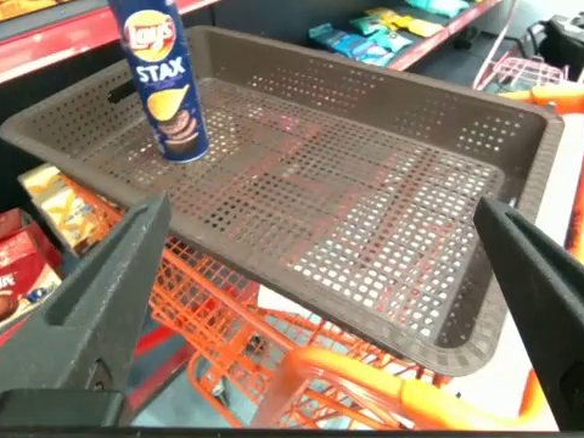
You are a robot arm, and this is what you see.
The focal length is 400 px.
* **spatial distance the surface at (x=520, y=292) to the surface at (x=187, y=91) (cm):** 43
* **spatial distance the surface at (x=267, y=85) to the surface at (x=327, y=264) (cm):** 35
* **spatial distance the surface at (x=226, y=107) to the surface at (x=386, y=187) (cm):** 28
* **lens-to-surface at (x=327, y=264) distance (cm):** 40
